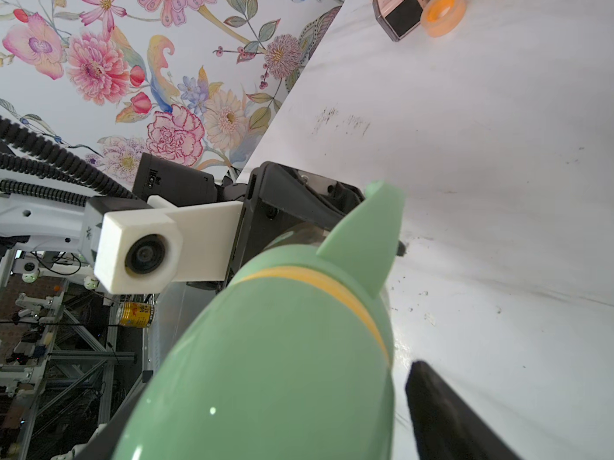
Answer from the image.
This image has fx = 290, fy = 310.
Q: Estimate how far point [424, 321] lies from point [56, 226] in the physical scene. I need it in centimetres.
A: 36
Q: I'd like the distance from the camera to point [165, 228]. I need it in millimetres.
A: 133
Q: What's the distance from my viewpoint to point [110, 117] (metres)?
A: 0.59
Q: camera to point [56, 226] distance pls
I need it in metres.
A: 0.25
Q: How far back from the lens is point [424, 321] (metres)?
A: 0.32
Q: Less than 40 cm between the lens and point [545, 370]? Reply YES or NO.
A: YES.
